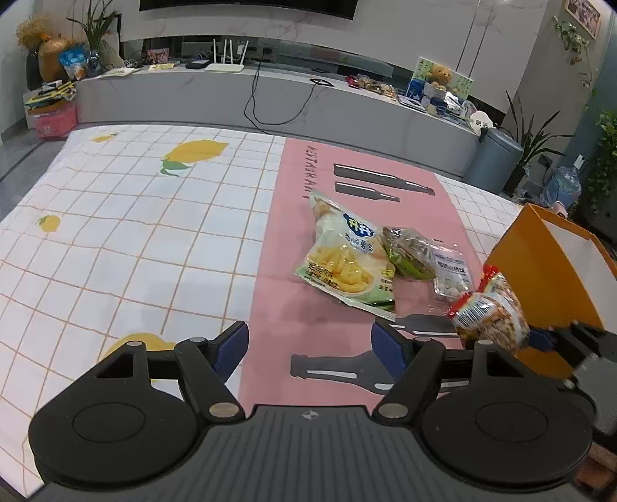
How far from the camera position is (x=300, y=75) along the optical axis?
1278 millimetres

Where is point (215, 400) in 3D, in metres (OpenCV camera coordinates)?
(-0.024, 0.035, 0.063)

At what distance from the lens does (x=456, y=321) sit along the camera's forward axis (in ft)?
0.643

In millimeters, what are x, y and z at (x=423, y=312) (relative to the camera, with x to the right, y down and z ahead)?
(112, 54, 265)

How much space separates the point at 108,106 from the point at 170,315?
1651 millimetres

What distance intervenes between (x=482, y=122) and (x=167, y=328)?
5.721 feet

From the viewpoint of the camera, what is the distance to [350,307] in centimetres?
25.5

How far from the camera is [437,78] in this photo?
1284 mm

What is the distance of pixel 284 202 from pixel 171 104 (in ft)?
4.354

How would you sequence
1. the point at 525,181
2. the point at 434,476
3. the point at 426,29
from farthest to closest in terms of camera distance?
the point at 525,181
the point at 426,29
the point at 434,476

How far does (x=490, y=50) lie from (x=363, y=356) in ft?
6.179

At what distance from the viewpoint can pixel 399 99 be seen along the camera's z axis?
1332 mm

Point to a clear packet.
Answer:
(453, 272)

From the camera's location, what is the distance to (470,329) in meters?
0.190

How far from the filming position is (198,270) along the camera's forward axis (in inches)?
9.77

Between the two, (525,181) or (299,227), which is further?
(525,181)

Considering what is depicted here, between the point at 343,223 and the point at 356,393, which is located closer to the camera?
the point at 356,393

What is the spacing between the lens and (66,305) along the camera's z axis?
186mm
